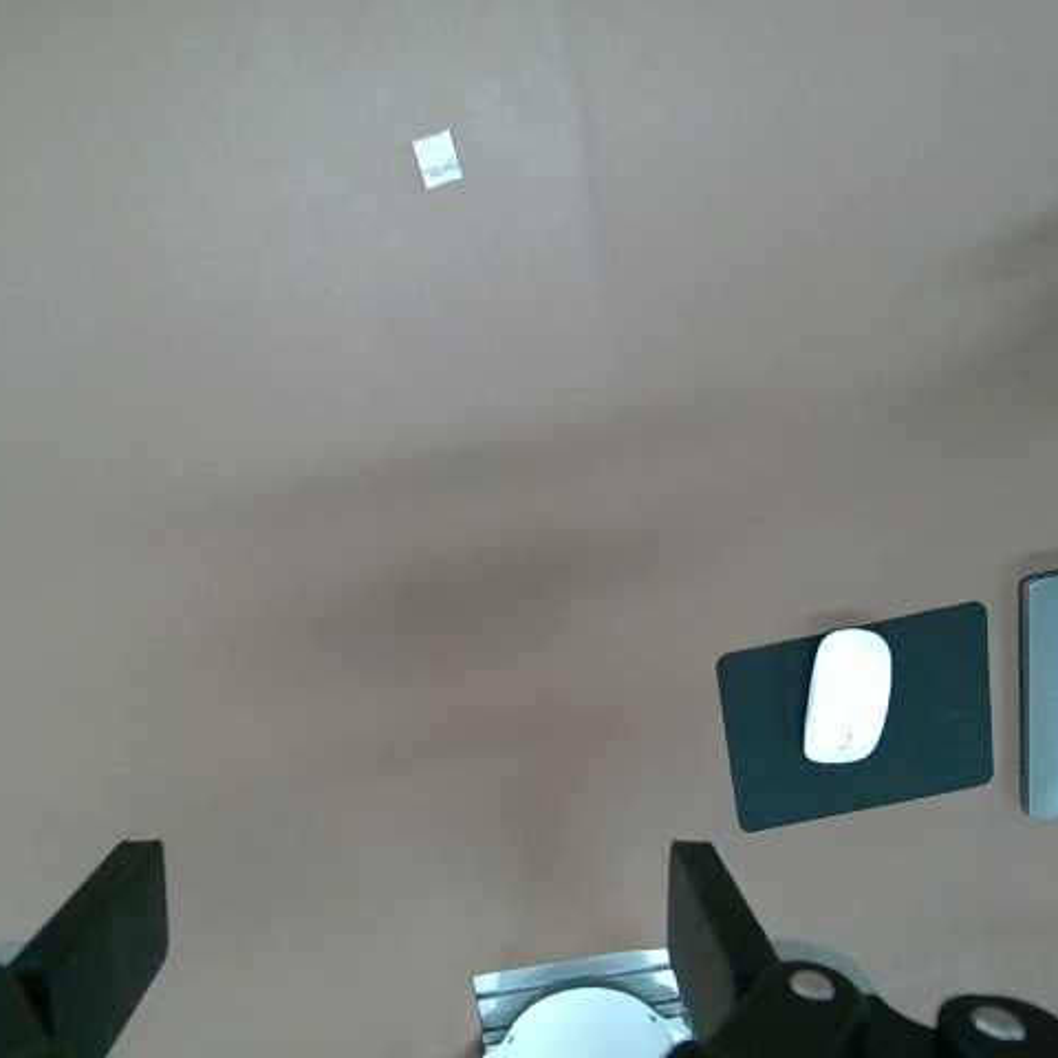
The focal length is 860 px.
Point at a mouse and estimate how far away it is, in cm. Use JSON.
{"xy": [849, 688], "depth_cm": 63.5}
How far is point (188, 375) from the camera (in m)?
0.576
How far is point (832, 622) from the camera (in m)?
0.638
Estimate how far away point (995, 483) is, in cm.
60.8
